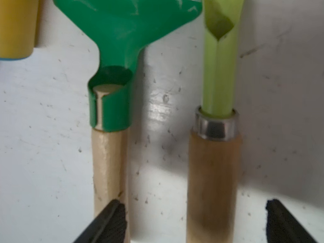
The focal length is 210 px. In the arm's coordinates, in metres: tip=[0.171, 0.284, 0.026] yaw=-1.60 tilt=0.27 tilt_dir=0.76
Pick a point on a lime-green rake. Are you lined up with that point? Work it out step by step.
Lime-green rake: at (219, 2)
Going straight down, the gripper lands at: (193, 205)
Error right in the image ~ 0.008 m
Error up in the image ~ 0.083 m
Image right, in the arm's axes = (cos(yaw), sin(yaw)) = (cos(-1.60), sin(-1.60)) = (-0.029, -1.000)
Image up, in the arm's axes = (-sin(yaw), cos(yaw)) = (1.000, -0.029)
Move = error right * image right + error up * image up = 0.008 * (-0.029, -1.000) + 0.083 * (1.000, -0.029) = (0.083, -0.010) m
New position = tip + move = (0.171, 0.284) + (0.083, -0.010) = (0.254, 0.274) m
Distance to move = sqrt(0.083**2 + (-0.010)**2) = 0.084 m
Lined up (within 0.02 m)? 0.084 >= 0.02, so no
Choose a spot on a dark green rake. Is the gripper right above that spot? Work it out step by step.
Dark green rake: at (125, 15)
Going straight down, the gripper lands at: (193, 205)
Error right in the image ~ -0.030 m
Error up in the image ~ 0.078 m
Image right, in the arm's axes = (cos(yaw), sin(yaw)) = (cos(-1.60), sin(-1.60)) = (-0.029, -1.000)
Image up, in the arm's axes = (-sin(yaw), cos(yaw)) = (1.000, -0.029)
Move = error right * image right + error up * image up = -0.030 * (-0.029, -1.000) + 0.078 * (1.000, -0.029) = (0.079, 0.028) m
New position = tip + move = (0.171, 0.284) + (0.079, 0.028) = (0.250, 0.312) m
Distance to move = sqrt(0.079**2 + 0.028**2) = 0.084 m
Lined up (within 0.02 m)? 0.084 >= 0.02, so no
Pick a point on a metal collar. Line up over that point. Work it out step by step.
Metal collar: at (216, 125)
Going straight down, the gripper lands at: (193, 205)
Error right in the image ~ 0.009 m
Error up in the image ~ 0.038 m
Image right, in the arm's axes = (cos(yaw), sin(yaw)) = (cos(-1.60), sin(-1.60)) = (-0.029, -1.000)
Image up, in the arm's axes = (-sin(yaw), cos(yaw)) = (1.000, -0.029)
Move = error right * image right + error up * image up = 0.009 * (-0.029, -1.000) + 0.038 * (1.000, -0.029) = (0.038, -0.010) m
New position = tip + move = (0.171, 0.284) + (0.038, -0.010) = (0.209, 0.274) m
Distance to move = sqrt(0.038**2 + (-0.010)**2) = 0.039 m
Lined up already (within 0.02 m)? 0.039 >= 0.02, so no
